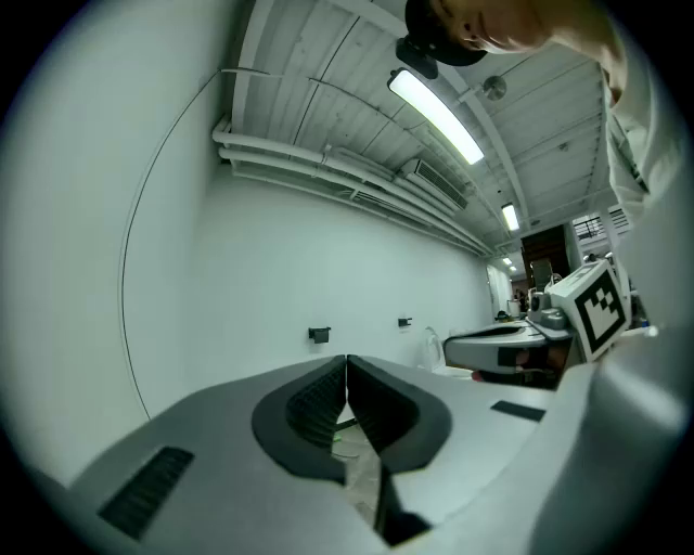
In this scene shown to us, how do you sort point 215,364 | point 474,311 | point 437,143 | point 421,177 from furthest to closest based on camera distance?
1. point 474,311
2. point 421,177
3. point 437,143
4. point 215,364

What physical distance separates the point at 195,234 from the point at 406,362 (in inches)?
101.71

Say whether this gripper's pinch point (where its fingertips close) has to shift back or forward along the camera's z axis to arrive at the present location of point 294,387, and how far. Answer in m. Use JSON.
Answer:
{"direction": "back", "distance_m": 0.046}

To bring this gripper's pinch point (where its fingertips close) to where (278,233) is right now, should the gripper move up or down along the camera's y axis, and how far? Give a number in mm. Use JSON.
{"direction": "up", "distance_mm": 443}

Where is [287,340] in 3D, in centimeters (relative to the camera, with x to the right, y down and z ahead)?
(-48.3, 55.5, 128.2)

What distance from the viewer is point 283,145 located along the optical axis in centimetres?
108.6

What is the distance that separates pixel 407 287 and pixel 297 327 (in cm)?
148.3

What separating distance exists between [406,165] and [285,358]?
92.75 inches

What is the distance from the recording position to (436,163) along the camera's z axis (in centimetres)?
162.5

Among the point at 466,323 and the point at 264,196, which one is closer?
the point at 264,196

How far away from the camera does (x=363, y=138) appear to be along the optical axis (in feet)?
4.52

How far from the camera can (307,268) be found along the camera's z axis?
150.8cm

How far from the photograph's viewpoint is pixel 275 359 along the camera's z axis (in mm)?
1200

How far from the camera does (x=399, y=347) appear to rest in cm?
183.3

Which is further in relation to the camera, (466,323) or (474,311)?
(474,311)

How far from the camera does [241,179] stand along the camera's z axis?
1354mm

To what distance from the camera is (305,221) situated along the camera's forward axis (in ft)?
5.26

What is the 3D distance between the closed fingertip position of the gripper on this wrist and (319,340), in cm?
133.3

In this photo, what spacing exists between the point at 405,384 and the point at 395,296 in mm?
2006

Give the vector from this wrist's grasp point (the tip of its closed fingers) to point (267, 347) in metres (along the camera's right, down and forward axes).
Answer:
(-0.640, 0.535, 1.082)

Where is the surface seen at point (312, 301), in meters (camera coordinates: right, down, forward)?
(-0.295, 0.244, 1.463)

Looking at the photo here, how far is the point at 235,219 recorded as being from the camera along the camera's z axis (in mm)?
1271

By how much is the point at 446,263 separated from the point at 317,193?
2.58 m

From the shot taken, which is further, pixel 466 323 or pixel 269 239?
pixel 466 323

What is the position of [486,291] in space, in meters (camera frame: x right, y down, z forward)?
(4.007, 0.452, 3.787)

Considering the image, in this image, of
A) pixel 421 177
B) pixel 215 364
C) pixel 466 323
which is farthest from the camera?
pixel 466 323

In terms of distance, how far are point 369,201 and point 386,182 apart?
40.3 centimetres
